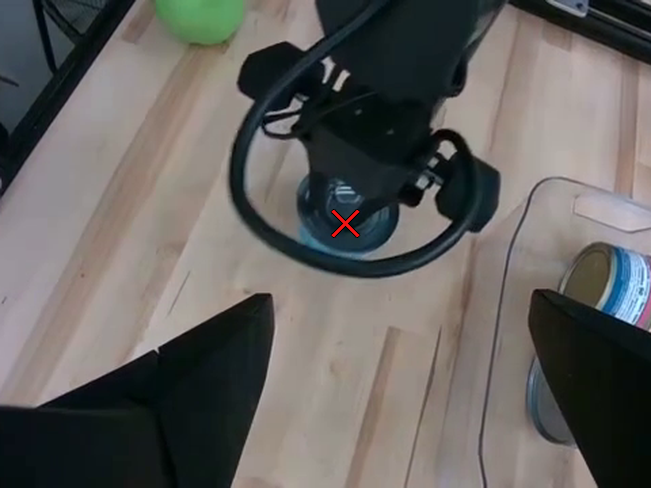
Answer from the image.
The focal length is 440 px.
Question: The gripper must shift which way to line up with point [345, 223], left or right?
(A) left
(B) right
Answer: (A)

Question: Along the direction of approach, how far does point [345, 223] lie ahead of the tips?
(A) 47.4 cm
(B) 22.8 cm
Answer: (B)

